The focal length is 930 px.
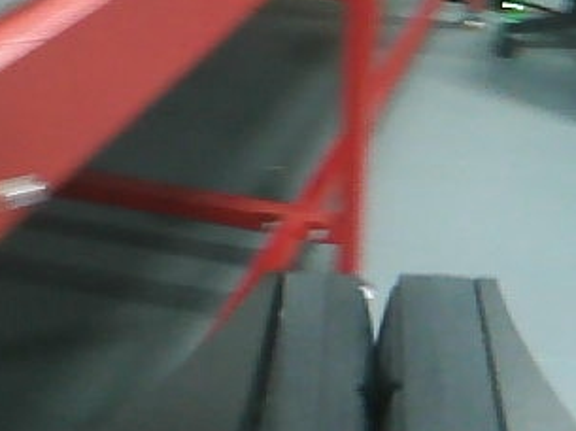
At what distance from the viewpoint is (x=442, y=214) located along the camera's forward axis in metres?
1.814

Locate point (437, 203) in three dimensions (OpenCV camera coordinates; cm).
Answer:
(29.8, -2.4, 185.0)

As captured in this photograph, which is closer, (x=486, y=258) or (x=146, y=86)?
(x=146, y=86)

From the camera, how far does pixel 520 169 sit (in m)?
2.004

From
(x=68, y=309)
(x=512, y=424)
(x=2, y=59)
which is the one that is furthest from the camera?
(x=68, y=309)

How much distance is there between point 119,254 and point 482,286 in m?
1.622

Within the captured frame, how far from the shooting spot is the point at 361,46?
124.9 cm

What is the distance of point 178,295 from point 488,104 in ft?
3.451

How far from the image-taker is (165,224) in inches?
70.37

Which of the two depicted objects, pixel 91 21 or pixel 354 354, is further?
pixel 91 21

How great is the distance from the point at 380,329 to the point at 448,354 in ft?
0.034

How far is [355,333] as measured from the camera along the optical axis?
108 mm

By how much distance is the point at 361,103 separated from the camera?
4.100 feet

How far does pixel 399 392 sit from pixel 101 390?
4.531 feet

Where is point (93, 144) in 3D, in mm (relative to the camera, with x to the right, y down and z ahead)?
(-111, -41, 545)

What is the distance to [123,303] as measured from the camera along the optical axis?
159.1cm

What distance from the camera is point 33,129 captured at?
495 millimetres

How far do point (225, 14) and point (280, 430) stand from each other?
0.665 m

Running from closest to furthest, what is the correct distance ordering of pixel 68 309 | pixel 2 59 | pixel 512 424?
pixel 512 424, pixel 2 59, pixel 68 309

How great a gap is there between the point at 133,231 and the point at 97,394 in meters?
0.412

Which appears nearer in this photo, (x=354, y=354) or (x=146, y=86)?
(x=354, y=354)

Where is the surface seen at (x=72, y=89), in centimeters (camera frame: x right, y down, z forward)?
(-12.0, -7.0, 52.7)

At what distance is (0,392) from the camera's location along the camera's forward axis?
4.627 ft
